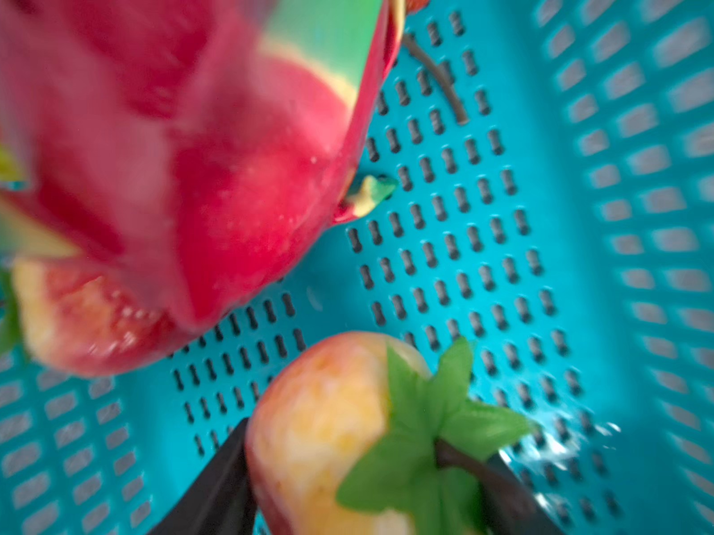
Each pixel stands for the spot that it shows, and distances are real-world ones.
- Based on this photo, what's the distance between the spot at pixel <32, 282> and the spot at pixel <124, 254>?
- 2.5 in
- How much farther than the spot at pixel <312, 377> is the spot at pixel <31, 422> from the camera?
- 1.0 in
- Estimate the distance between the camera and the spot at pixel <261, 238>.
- 2.4 in
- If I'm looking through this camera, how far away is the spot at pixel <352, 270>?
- 5.0 in
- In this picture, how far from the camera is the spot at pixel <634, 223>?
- 3.7 in
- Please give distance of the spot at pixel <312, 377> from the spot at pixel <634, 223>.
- 4.2 in
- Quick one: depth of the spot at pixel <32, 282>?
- 3.5 in
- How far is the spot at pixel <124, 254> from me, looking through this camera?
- 2.2 in
